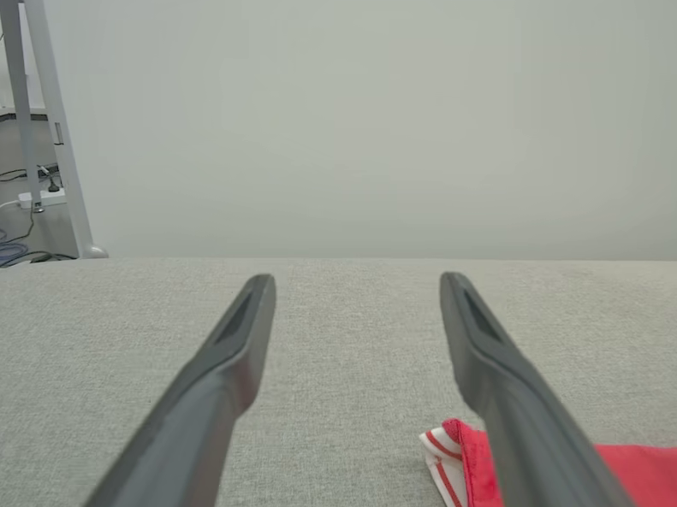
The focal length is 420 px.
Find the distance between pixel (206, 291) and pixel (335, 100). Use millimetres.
374 millimetres

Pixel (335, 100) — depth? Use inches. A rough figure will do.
25 inches

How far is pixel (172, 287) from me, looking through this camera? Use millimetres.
417 millimetres

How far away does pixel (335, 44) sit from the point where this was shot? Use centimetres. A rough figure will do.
60 centimetres

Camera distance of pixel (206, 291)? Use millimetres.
412 millimetres

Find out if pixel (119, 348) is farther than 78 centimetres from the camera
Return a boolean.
False

